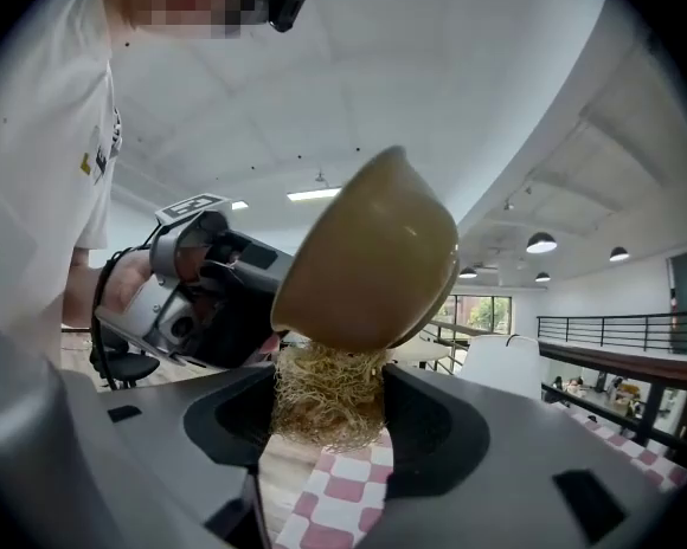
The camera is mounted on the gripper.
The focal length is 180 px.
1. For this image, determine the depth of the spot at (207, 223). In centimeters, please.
Roughly 12.2 centimeters from the viewpoint.
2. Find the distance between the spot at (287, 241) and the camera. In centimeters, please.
About 400.2 centimeters from the camera.
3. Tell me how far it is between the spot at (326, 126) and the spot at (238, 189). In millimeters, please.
Somewhere around 2708 millimeters.
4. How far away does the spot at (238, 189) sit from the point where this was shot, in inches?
146.1 inches or so.
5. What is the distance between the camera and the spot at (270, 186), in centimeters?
I'd say 363.6 centimeters.
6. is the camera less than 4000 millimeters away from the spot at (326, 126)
Yes.
